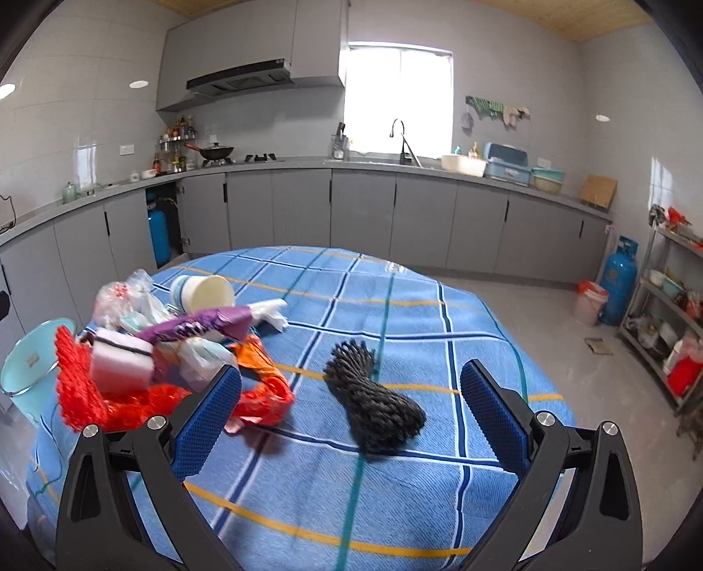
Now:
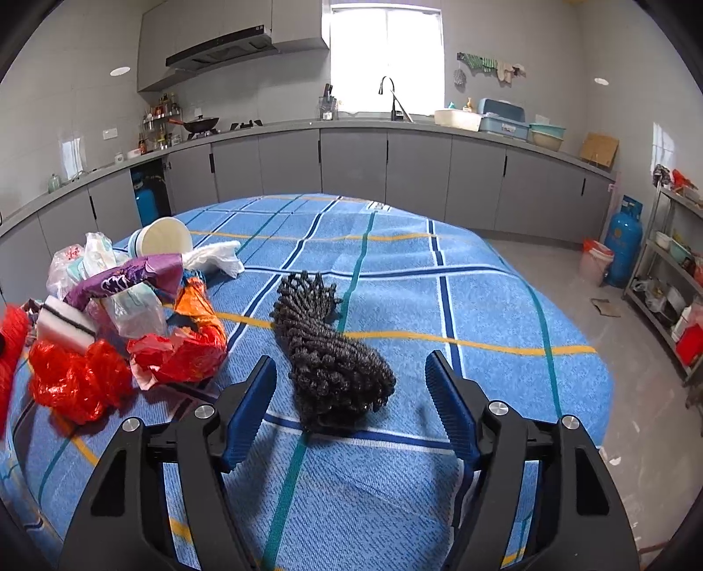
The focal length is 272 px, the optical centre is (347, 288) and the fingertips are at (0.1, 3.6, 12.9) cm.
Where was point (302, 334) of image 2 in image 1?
[363, 389]
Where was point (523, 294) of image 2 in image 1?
[509, 356]
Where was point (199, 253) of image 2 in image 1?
[253, 309]
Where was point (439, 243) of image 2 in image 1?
[447, 311]
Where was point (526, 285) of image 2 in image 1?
[513, 348]
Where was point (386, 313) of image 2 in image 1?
[409, 370]
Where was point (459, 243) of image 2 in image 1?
[464, 310]
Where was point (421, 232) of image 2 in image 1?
[433, 298]
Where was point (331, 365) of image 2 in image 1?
[393, 411]
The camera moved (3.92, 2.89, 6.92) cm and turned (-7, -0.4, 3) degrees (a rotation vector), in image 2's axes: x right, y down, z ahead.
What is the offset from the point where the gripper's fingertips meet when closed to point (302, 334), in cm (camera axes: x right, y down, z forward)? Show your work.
In image 1: (363, 389)
Lens distortion: small
Without the rotation = (363, 389) rotated by (7, 0.4, -3) degrees = (369, 352)
Shift in x = 369 − 302 = 67 px
Pixels from centre = 369 − 347 = 22 px
Depth = (focal length × move right − pixels from centre × move ahead) ÷ shift = (272 × 3.92 − 22 × 6.92) ÷ 67 = (1066.24 − 152.24) ÷ 67 = 914 ÷ 67 = 13.6 cm
Right of the camera ≈ -2.4 cm
Down from the camera ≈ 2.4 cm
Offset = (right, down, depth) − fingertips = (-2.4, 2.4, 13.6) − (0.1, 3.6, 12.9) = (-2.5, -1.2, 0.7) cm
Between the fingers? maybe
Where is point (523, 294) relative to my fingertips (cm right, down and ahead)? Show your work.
In image 1: (509, 356)
Lens distortion: too large to triangulate
Depth by eye ≈ 18.9 cm
Right of the camera ≈ 14.3 cm
Down from the camera ≈ 0.5 cm
Offset = (right, down, depth) − fingertips = (14.3, 0.5, 18.9) − (0.1, 3.6, 12.9) = (14.2, -3.1, 6.0) cm
Between the fingers? no
